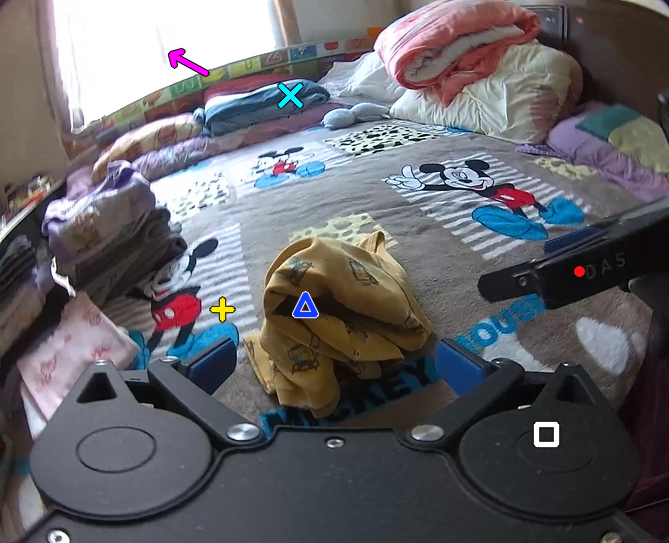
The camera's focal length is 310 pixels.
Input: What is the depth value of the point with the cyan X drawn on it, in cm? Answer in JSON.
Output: {"answer_cm": 121.5}
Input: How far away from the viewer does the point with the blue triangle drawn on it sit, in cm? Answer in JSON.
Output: {"answer_cm": 25.2}
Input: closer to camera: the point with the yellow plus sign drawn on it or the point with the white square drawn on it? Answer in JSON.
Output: {"answer": "point with the white square drawn on it"}
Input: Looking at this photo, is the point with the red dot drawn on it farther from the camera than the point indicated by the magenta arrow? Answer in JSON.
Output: {"answer": false}
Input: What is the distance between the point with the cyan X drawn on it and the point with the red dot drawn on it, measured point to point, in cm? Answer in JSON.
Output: {"answer_cm": 138.7}
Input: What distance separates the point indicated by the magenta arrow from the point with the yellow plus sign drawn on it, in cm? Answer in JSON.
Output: {"answer_cm": 176.3}
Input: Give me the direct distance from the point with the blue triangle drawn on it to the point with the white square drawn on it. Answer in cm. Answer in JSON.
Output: {"answer_cm": 21.4}
